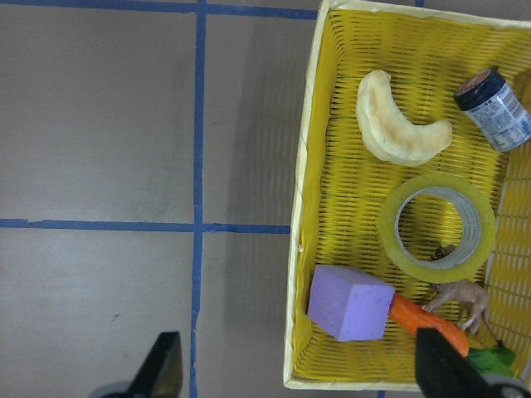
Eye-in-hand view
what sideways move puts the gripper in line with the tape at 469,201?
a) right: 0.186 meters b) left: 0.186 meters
a
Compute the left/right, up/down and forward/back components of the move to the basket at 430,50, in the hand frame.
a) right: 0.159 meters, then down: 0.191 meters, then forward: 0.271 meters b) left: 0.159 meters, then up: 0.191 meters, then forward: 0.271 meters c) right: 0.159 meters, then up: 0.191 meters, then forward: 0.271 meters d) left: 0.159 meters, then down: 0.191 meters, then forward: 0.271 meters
c
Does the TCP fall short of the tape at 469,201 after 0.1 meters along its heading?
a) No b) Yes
b
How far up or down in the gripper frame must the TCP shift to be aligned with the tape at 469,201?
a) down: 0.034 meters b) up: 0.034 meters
b
